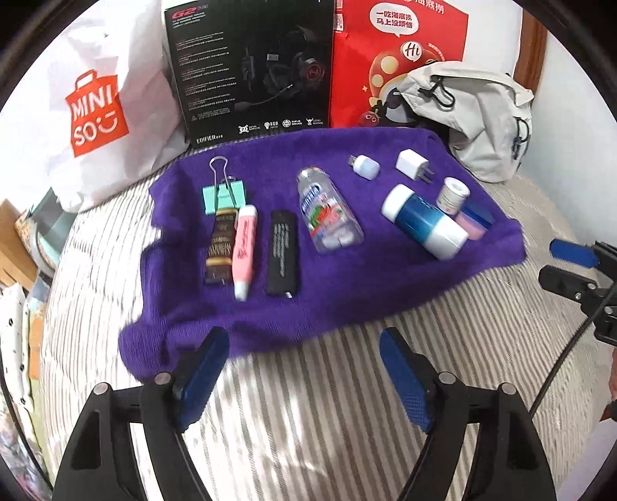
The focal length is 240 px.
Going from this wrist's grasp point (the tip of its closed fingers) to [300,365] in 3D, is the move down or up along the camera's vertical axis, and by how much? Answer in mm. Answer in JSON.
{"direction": "down", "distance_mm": 32}

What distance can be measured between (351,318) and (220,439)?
0.124m

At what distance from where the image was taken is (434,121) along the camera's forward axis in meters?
0.285

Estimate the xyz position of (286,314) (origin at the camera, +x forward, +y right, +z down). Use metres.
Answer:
(0.133, -0.010, 0.027)

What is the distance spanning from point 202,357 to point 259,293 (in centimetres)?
9.1

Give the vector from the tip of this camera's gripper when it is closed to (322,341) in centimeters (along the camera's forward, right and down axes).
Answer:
(2.8, 1.2, 1.7)

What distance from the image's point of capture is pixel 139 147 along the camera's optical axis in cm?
21.8

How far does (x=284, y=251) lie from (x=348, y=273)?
5.2 centimetres

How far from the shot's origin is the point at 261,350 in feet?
0.496

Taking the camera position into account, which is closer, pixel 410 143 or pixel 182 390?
pixel 182 390

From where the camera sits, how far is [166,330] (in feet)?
0.398

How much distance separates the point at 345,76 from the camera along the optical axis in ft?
0.795

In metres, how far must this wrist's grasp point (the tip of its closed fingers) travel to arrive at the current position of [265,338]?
0.028

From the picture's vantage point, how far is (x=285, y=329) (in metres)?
0.140

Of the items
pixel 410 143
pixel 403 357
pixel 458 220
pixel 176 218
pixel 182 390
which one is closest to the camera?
pixel 182 390

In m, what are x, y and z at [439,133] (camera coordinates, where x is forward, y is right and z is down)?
(0.286, 0.213, -0.212)

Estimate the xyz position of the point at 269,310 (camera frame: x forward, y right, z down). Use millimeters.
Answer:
(132, -20, 25)

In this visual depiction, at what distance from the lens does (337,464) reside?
0.112 metres

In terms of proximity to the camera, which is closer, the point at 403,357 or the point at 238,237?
the point at 403,357

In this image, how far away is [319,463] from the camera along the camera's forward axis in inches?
4.44

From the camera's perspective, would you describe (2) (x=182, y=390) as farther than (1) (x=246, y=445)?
No

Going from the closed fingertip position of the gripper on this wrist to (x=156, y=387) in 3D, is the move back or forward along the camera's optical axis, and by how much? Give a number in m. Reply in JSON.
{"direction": "back", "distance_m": 0.068}

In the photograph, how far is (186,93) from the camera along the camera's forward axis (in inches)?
8.67

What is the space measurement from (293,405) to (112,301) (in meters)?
0.194

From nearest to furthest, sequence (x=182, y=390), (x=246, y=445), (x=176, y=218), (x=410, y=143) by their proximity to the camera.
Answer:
(x=182, y=390) → (x=246, y=445) → (x=176, y=218) → (x=410, y=143)

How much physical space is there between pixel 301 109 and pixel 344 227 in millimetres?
229
